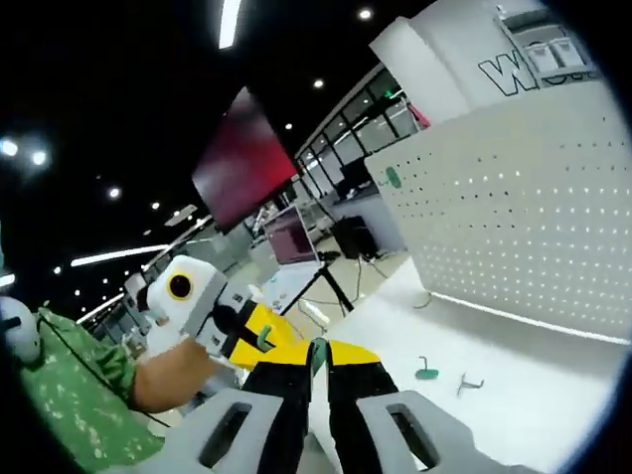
distance the small metal hook near column 467, row 385 to the spare green hook near column 427, row 372:
8.7 centimetres
measured depth of the spare green hook near column 427, row 372:
28.3 centimetres
the small metal hook near column 467, row 385 camera depth:
20.9 centimetres
the spot at column 298, row 223/the spot at column 451, row 187 closer to camera:
The spot at column 451, row 187
